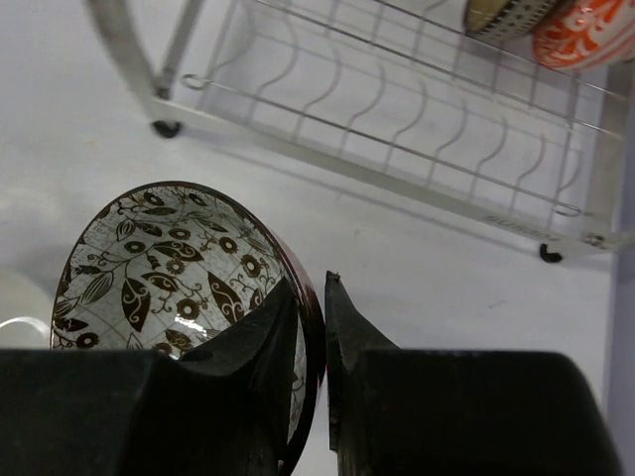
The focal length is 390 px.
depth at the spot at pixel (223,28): 0.36 m
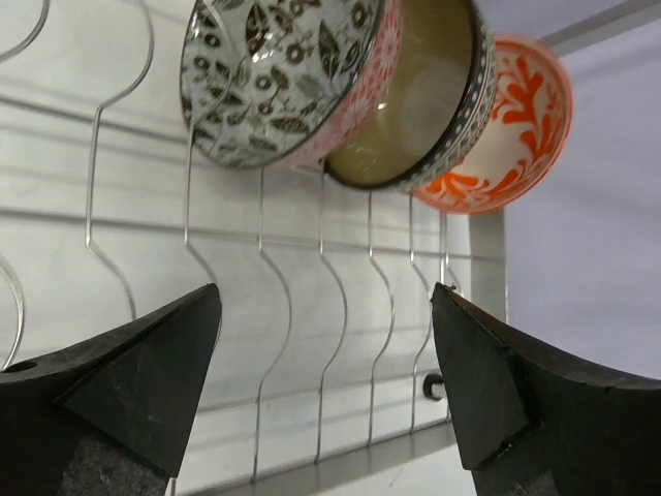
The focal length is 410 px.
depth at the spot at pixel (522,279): 0.40 m
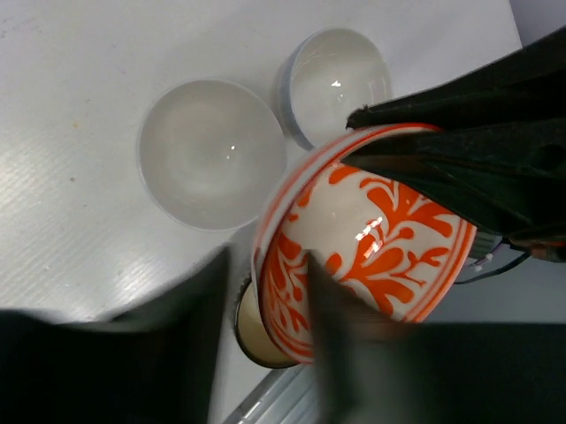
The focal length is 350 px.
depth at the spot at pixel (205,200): 0.31 m
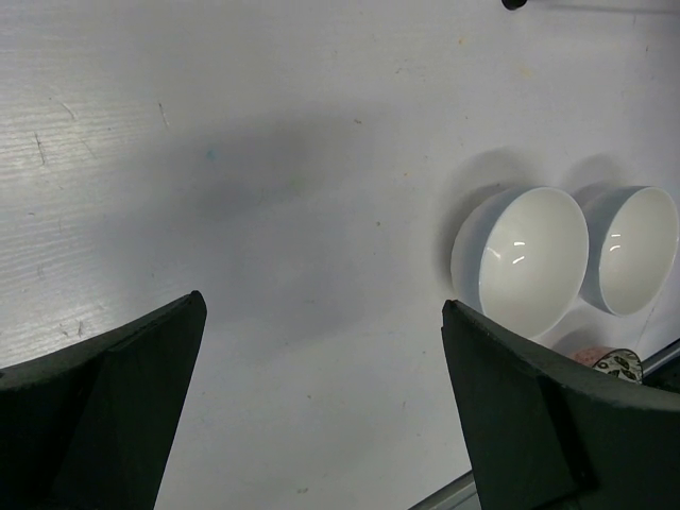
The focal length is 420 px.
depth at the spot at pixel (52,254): 0.22 m
